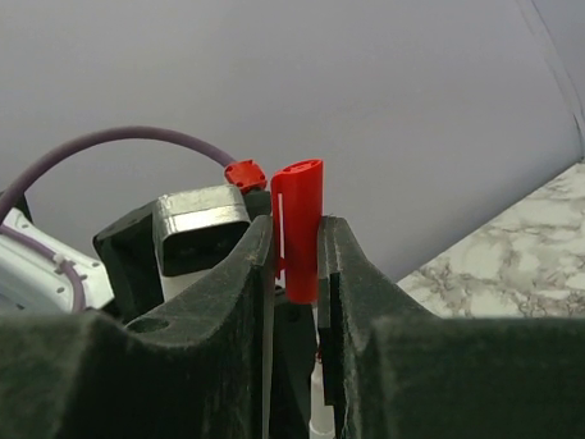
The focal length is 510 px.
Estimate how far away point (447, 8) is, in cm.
83.6
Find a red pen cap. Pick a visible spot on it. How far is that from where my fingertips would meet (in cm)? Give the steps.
Where the fingertips would meet: at (300, 225), depth ≈ 14.9 cm
Red pen cap: at (297, 223), depth ≈ 14.0 cm
Ahead = object depth - fingertip depth = 14.0 - 14.9 = -0.9 cm
Right of the fingertips ≈ 0.0 cm
Down from the fingertips ≈ -0.2 cm
Straight-line distance = √(ahead² + right² + down²) = √((-0.9)² + 0.0² + (-0.2)²) = 0.9 cm
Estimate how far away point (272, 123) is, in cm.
77.1
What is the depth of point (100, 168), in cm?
70.8
